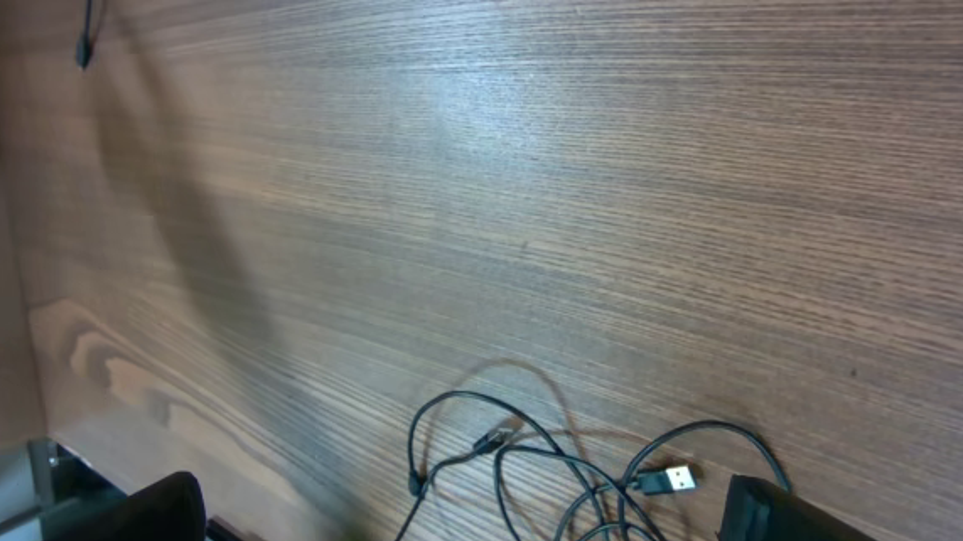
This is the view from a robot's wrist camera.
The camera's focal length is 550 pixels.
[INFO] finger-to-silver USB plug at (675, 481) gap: 0.23 metres.
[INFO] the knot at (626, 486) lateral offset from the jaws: Right 0.09 metres.
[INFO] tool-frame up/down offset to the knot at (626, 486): Down 0.15 metres.
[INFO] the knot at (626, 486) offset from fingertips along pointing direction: 0.17 metres.
